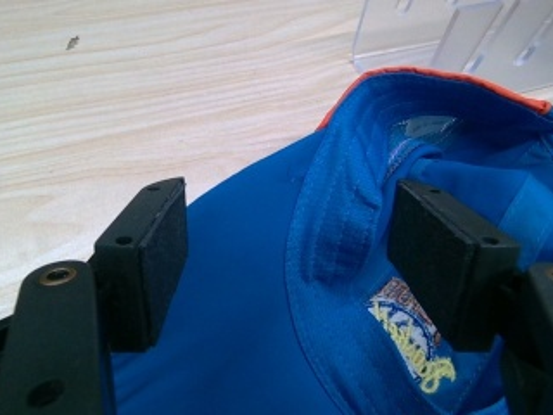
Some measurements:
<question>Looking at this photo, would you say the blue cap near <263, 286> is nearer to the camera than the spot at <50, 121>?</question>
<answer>Yes</answer>
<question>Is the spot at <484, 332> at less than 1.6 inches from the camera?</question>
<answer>No</answer>
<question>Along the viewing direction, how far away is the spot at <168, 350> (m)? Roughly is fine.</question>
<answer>Roughly 0.13 metres</answer>
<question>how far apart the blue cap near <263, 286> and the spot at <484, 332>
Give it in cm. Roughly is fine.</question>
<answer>Roughly 7 centimetres</answer>
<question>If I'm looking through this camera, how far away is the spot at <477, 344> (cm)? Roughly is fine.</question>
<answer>Roughly 8 centimetres</answer>
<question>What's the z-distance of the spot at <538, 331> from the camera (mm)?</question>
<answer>Roughly 62 millimetres</answer>
